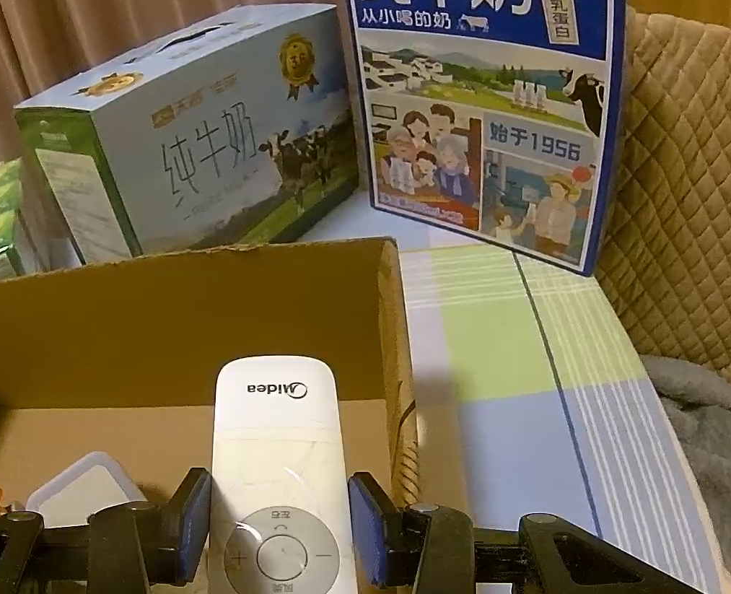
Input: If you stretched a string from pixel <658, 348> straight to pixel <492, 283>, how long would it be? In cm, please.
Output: approx 34.4 cm
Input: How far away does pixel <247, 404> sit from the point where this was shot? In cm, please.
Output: Its depth is about 15.2 cm.
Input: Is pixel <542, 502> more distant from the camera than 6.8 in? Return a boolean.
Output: True
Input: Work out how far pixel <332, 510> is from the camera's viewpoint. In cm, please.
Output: 13.0 cm from the camera.
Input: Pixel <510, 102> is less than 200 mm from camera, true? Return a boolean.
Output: False
